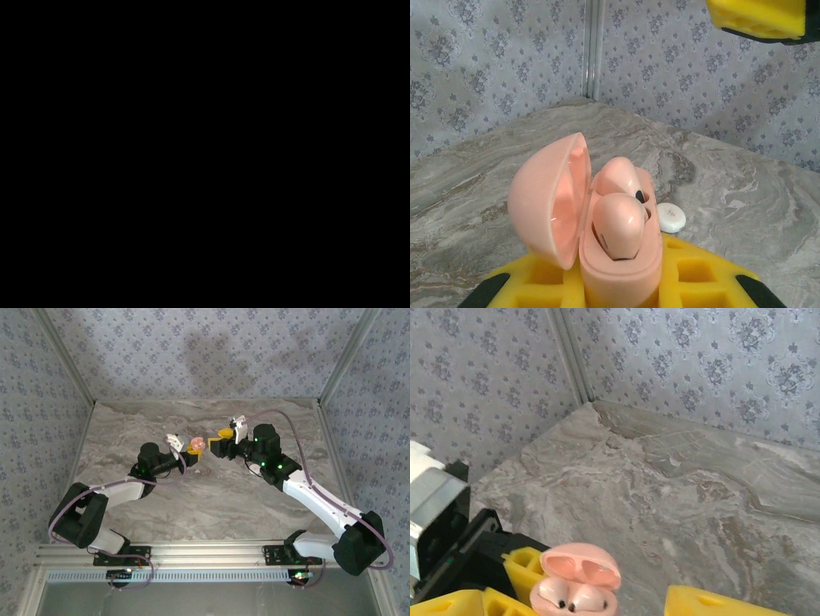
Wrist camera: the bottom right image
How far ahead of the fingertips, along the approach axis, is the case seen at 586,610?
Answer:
52 mm along the approach axis.
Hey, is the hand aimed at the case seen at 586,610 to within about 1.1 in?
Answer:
no
